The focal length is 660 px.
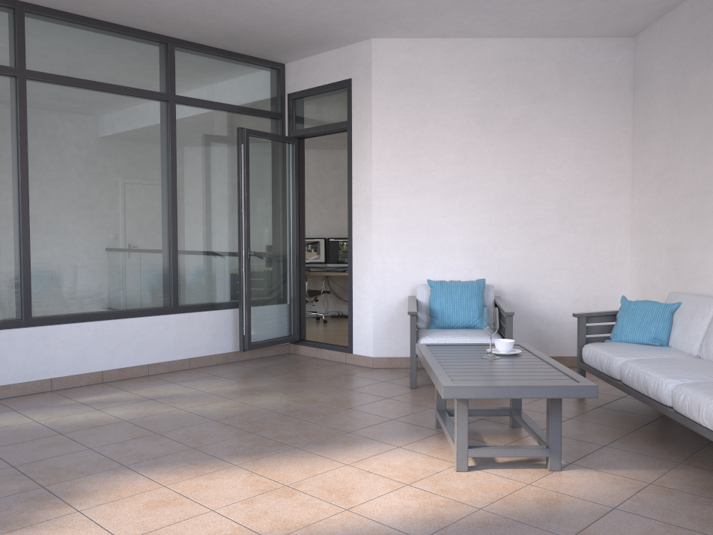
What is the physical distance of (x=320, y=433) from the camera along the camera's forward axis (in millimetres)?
3921

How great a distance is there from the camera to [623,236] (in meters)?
5.88

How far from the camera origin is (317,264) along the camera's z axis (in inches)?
416

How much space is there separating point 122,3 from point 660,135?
4282mm

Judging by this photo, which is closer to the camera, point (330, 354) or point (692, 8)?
point (692, 8)

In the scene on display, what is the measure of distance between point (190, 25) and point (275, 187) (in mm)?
1629

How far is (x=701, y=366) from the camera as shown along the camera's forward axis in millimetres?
3755

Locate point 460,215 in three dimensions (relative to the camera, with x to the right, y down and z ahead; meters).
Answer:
(0.92, -0.46, 5.87)

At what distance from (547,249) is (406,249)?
125 cm

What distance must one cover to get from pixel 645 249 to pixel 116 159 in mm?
4465

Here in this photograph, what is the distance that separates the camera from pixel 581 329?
191 inches

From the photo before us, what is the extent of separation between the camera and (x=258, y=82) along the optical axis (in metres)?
6.44

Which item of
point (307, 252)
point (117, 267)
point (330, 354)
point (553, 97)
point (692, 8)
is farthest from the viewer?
point (307, 252)

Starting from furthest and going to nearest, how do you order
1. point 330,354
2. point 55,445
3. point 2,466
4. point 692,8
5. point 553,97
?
point 330,354 → point 553,97 → point 692,8 → point 55,445 → point 2,466

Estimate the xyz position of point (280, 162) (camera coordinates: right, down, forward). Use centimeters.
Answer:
(-73, -101, 639)

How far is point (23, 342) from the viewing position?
4898 millimetres

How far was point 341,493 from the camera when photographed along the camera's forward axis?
9.81 ft

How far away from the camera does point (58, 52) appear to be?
508 cm

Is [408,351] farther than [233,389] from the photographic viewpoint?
Yes

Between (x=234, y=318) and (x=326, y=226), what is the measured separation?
466 cm

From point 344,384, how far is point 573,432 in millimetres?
1911

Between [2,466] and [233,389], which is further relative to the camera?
[233,389]

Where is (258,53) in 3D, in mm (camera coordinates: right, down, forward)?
(-928, -2014, 6256)
